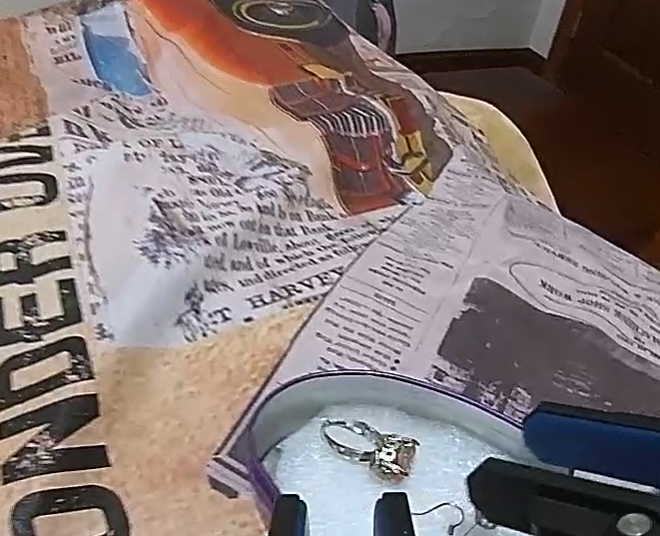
Input: Is the surface at 633,303 or the surface at 361,391 the nearer one?
Output: the surface at 361,391
Input: Is the distance from the camera to the surface at 561,436 greater than the distance to the surface at 621,272?
Output: no
Input: Give the depth of the surface at 139,110 relative to the camera.
Output: 494 millimeters
Input: How far does the camera sit from the surface at 118,287?
Output: 249 millimeters
